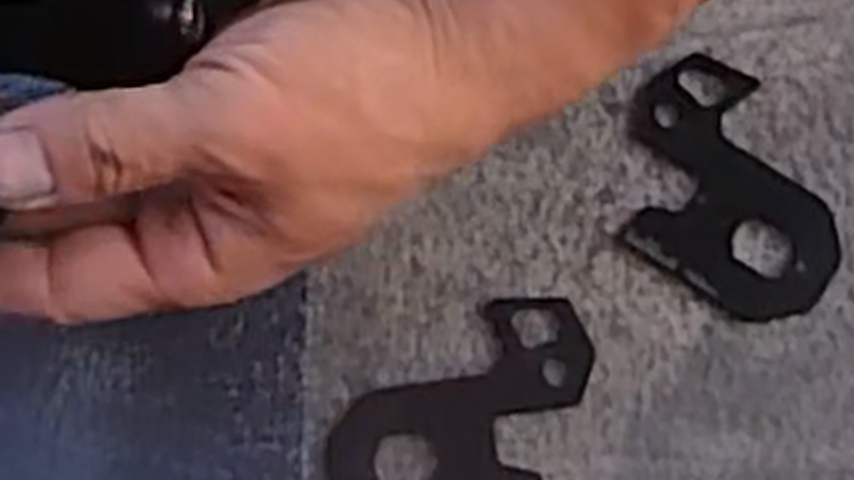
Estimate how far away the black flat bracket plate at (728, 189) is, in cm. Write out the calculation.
Edges: (730, 65), (730, 318)
Actual span ~ 6.9 cm
Span in pixels = 318 - 65 = 253 px
Focal length ~ 1480 px
Depth = focal length * actual span / span in pixels = 1480 * 6.9 / 253 = 40.4 cm
